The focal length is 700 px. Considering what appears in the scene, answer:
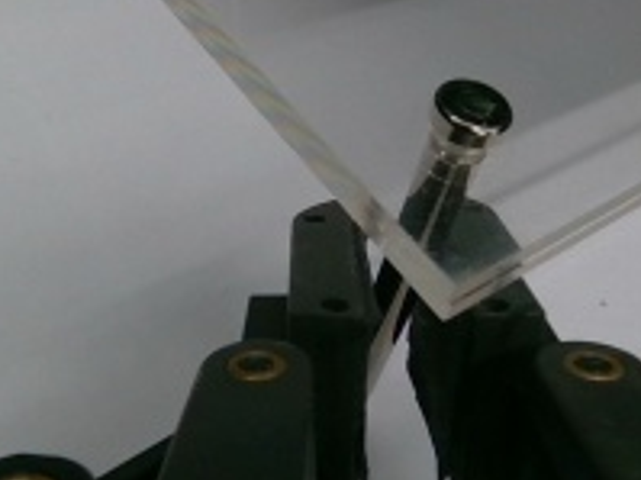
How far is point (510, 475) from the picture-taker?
79 millimetres

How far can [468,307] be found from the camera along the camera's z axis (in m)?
0.079

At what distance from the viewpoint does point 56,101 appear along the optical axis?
0.137 metres

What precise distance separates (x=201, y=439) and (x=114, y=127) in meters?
0.090

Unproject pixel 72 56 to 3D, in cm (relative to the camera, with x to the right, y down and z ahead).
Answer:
(-5.0, -3.7, 14.4)

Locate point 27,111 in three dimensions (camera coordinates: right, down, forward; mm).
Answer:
(-56, -24, 135)

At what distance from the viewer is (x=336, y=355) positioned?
80 millimetres

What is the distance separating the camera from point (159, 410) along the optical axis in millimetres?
113

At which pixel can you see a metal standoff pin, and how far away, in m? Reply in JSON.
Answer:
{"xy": [459, 130], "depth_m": 0.060}

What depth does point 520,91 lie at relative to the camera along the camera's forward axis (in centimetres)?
17.2

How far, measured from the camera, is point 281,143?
14.5cm

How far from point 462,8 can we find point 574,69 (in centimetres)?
3.4

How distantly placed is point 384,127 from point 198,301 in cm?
5.6

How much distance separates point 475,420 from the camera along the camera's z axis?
7.8cm

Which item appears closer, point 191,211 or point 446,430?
point 446,430

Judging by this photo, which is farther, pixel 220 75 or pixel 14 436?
pixel 220 75

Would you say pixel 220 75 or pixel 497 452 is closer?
pixel 497 452

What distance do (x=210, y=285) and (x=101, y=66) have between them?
53 millimetres
